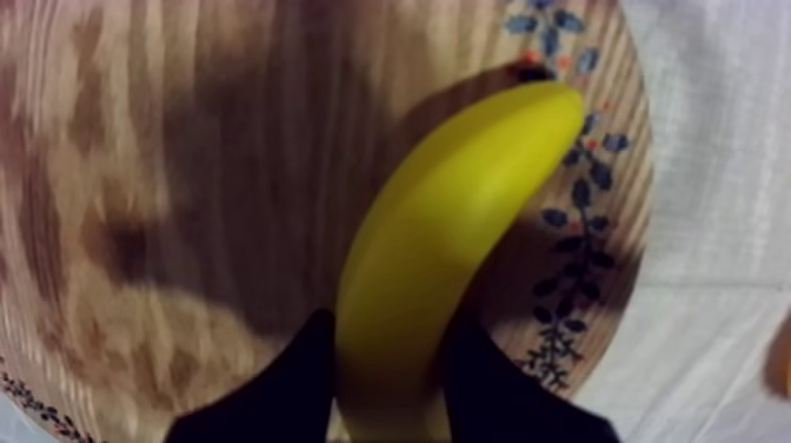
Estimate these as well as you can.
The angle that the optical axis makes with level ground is 64°.
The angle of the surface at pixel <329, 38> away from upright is 81°.
